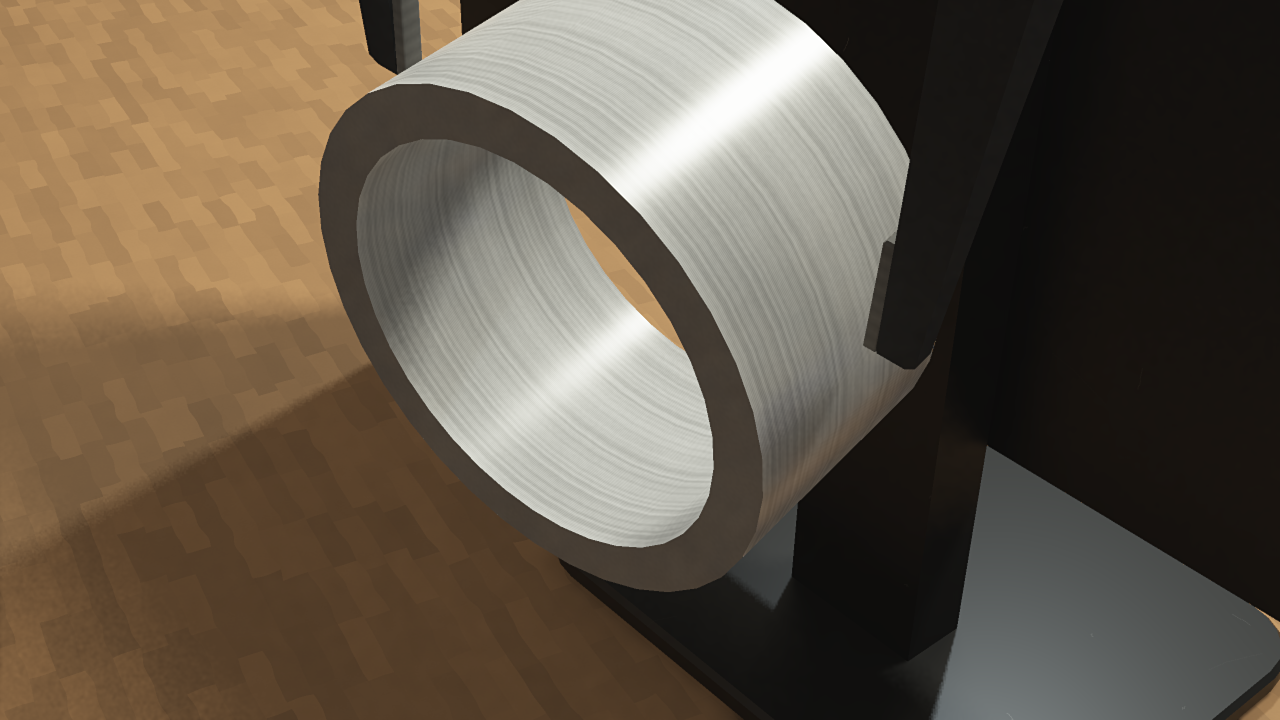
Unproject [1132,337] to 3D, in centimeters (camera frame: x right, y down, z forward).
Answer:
(13.8, -0.6, 47.0)

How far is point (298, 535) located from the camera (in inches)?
24.60

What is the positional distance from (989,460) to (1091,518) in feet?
0.154

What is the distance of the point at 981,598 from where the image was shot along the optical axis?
587 millimetres

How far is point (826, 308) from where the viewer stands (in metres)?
0.244

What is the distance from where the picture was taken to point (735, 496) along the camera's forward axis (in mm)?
250

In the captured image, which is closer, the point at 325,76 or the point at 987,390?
the point at 987,390

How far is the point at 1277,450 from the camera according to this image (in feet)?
1.464

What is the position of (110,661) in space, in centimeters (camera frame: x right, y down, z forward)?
(-18.0, 10.2, 57.0)

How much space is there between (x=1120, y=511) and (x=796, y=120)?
0.952 ft

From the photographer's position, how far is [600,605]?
59.6cm

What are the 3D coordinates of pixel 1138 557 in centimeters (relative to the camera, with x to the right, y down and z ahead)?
(18.0, 7.1, 60.6)

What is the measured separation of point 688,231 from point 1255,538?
0.292m

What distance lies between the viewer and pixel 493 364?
0.307 m

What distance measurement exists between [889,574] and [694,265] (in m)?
0.341

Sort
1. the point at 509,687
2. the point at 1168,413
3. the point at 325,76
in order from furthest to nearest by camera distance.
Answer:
the point at 325,76, the point at 509,687, the point at 1168,413

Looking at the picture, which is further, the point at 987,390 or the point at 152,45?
the point at 152,45

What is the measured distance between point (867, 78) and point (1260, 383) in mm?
135

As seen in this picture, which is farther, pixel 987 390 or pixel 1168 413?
pixel 987 390

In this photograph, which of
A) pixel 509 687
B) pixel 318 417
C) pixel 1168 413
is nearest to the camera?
pixel 1168 413

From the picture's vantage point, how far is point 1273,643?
0.570 m

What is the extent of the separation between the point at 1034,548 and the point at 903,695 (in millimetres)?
93

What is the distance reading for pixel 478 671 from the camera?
22.37 inches
